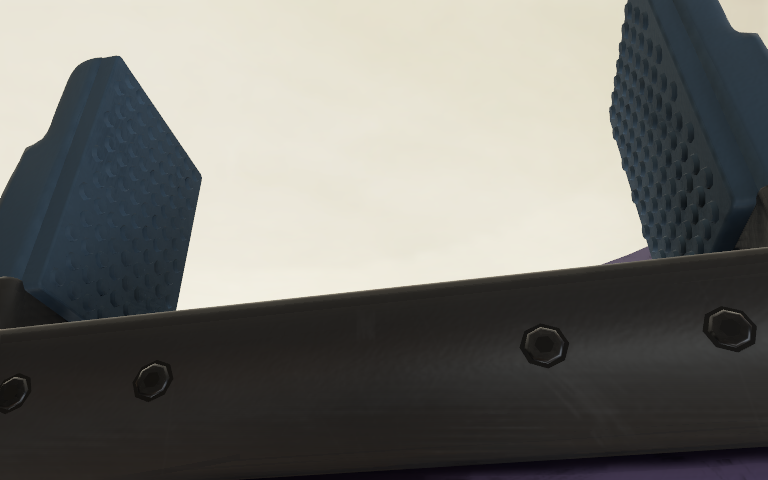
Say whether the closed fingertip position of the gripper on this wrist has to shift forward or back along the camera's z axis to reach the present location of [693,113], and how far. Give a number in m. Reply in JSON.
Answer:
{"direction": "back", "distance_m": 0.042}

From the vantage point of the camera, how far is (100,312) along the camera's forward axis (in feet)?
0.338

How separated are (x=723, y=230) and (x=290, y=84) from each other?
0.248 m

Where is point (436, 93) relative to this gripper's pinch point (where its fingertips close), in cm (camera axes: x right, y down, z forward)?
(2.7, -4.1, 17.9)

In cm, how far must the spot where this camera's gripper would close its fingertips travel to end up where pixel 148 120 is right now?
4.8

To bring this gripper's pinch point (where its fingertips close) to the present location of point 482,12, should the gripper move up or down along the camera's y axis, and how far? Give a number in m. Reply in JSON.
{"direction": "up", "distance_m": 0.067}

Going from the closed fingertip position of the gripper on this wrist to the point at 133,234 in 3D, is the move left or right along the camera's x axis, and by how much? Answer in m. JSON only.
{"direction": "left", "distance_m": 0.047}

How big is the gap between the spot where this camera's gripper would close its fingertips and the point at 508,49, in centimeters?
17.7

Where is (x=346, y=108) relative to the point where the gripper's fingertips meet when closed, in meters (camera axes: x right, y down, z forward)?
(-0.018, -0.035, 0.186)

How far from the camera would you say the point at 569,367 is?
0.061 metres

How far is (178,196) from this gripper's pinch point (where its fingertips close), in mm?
50

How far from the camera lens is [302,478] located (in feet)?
0.206

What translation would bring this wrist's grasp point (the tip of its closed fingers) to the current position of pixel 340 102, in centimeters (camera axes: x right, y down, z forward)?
(-2.1, -3.8, 18.3)

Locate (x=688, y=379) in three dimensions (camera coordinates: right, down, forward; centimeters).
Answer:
(2.9, 1.3, 5.8)

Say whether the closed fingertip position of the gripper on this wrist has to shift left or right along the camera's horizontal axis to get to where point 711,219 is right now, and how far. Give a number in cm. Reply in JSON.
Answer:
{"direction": "right", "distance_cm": 4.4}

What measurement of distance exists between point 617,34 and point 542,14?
0.125 ft

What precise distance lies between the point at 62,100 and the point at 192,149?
229 mm

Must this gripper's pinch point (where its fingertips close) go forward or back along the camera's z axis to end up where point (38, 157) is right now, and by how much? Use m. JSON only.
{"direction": "back", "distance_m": 0.022}

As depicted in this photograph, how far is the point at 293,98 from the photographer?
307mm

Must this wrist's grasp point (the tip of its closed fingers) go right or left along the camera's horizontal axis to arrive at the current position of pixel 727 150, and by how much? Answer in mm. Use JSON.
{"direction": "right", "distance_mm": 46}
